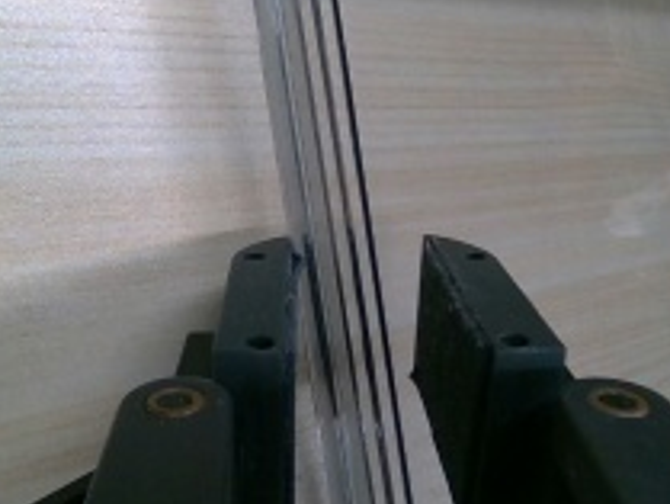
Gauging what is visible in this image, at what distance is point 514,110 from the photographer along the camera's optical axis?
153 millimetres

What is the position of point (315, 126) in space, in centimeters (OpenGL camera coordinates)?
(-0.3, 1.8, -10.4)

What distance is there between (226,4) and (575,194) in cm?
9.1

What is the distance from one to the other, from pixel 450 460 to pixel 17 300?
0.060m

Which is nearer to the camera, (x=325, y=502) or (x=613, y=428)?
(x=613, y=428)

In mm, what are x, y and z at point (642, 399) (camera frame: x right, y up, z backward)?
(32, -16, -73)

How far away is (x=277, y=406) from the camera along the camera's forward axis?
7.5cm

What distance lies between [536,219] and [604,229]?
2.6 centimetres

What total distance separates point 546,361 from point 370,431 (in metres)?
0.034

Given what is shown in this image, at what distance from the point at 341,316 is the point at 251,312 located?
22mm

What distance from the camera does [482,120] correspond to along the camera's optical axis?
0.147 m

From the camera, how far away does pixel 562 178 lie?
0.160m

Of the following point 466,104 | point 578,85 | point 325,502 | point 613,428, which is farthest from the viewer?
point 578,85

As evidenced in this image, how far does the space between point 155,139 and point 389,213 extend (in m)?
0.045

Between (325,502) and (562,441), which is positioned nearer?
(562,441)

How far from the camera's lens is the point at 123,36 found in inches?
4.13

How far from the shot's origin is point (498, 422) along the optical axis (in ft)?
0.250

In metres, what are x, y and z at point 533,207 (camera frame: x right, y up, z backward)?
(0.042, 0.009, -0.151)

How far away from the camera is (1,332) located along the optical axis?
0.088m

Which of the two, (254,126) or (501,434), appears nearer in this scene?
(501,434)

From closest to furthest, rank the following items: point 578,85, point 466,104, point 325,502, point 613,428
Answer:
point 613,428 → point 325,502 → point 466,104 → point 578,85

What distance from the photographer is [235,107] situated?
0.113 m

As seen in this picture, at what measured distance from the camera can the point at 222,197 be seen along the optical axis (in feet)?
0.360
